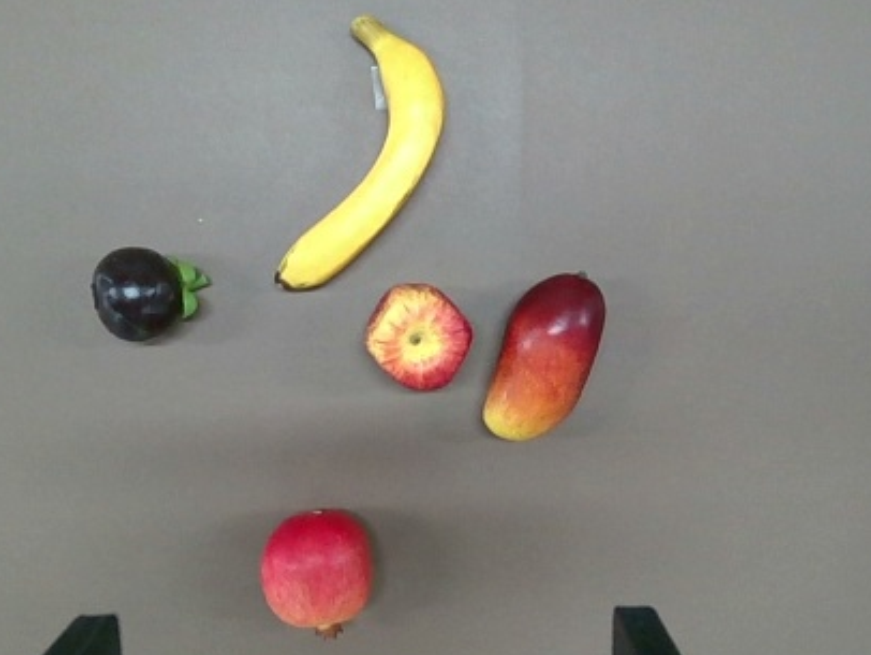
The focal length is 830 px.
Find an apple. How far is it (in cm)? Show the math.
Location: (419, 336)
Endpoints: (376, 310), (462, 364)
Size in pixels = sqrt((462 - 376)^2 + (364 - 310)^2) = 102 px
Real size ≈ 6.6 cm
Distance = focal length * real size / size in pixels = 830 * 6.6 / 102 = 53.7 cm
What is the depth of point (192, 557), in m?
0.607
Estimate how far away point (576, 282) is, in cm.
55.8
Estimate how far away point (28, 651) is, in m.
0.610
